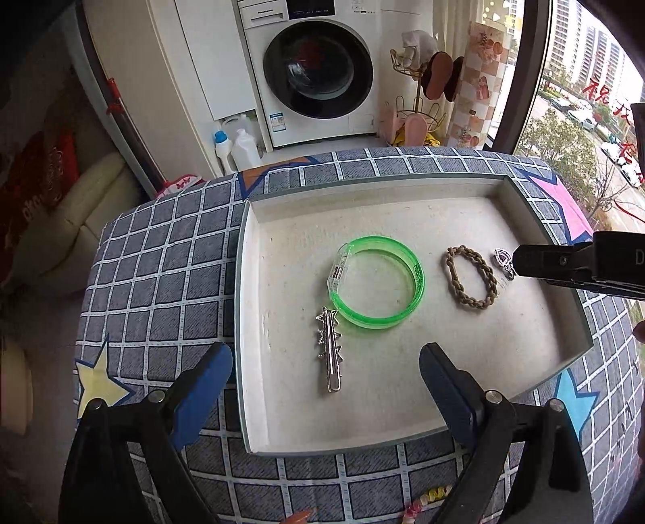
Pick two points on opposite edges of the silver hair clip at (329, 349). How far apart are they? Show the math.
True size ≈ 6.2 cm
Opposite edges: (326, 307), (333, 391)
Apparent size = sqrt((333 - 326)^2 + (391 - 307)^2) = 84 px
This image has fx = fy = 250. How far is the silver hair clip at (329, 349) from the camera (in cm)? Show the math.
Depth = focal length * true size / apparent size = 250 * 6.2 / 84 = 18.5 cm
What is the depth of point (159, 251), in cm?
24.6
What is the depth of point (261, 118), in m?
1.07
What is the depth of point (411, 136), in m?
1.01
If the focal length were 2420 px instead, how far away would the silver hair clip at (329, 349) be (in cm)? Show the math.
Depth = focal length * true size / apparent size = 2420 * 6.2 / 84 = 178.6 cm
